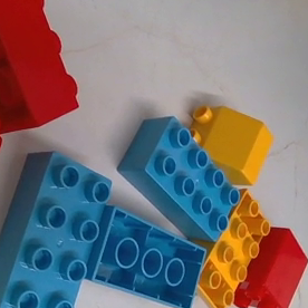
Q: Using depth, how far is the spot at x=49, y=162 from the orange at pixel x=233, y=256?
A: It comes to 4.7 inches.
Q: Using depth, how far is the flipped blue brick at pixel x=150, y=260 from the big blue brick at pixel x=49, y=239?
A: It comes to 2.2 inches.
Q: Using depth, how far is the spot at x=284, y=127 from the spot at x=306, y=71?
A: It comes to 2.0 inches.
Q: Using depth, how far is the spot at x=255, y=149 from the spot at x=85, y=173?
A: It comes to 3.9 inches.
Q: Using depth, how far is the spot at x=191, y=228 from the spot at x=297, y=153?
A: It comes to 5.3 inches.
